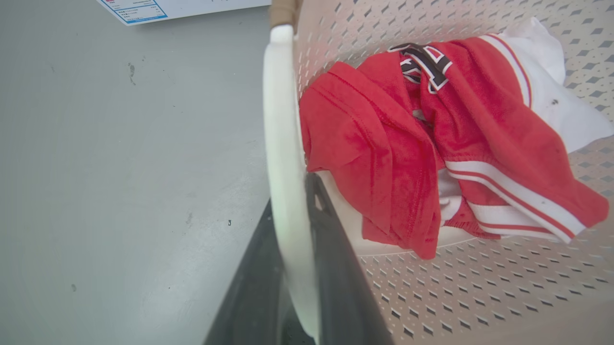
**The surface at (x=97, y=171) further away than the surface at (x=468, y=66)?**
yes

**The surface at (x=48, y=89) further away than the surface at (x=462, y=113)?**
yes

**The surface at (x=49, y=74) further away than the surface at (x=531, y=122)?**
yes

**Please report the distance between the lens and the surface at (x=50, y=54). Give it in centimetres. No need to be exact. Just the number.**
39

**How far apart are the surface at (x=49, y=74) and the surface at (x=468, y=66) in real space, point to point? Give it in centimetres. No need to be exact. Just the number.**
62

